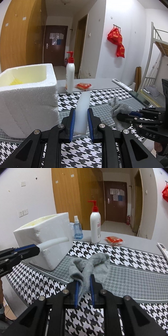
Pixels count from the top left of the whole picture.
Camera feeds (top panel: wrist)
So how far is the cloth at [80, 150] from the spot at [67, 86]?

around 28.3 cm

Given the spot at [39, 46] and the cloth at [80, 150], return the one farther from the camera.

the spot at [39, 46]

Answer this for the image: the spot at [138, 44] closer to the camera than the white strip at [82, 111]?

no

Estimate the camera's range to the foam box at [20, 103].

around 10.0 cm

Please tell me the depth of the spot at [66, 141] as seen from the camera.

around 6.3 cm

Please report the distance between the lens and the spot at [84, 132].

around 9.8 cm

